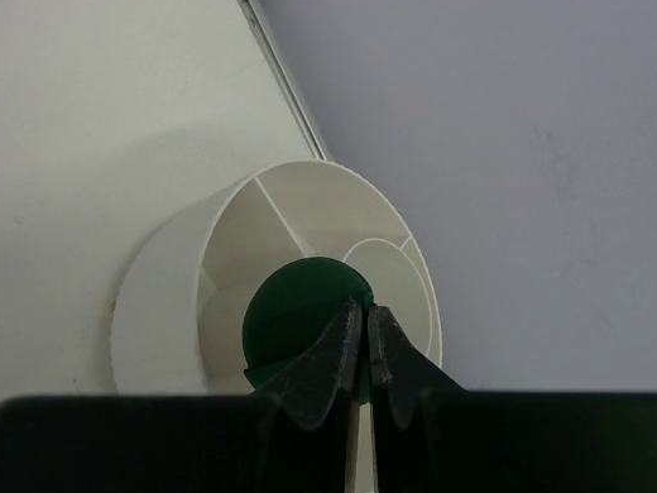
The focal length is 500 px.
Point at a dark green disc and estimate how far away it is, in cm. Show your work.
Pixel: (295, 311)
Endpoints: (243, 346), (352, 266)
Size in pixels = sqrt((352 - 243)^2 + (346 - 266)^2) = 135 px
Real size: about 4.2 cm
Distance = focal length * real size / size in pixels = 500 * 4.2 / 135 = 15.6 cm
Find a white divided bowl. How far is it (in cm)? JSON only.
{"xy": [154, 292], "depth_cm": 18.9}
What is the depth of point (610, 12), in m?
0.30
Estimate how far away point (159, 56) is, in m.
0.29
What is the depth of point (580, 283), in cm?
37.6
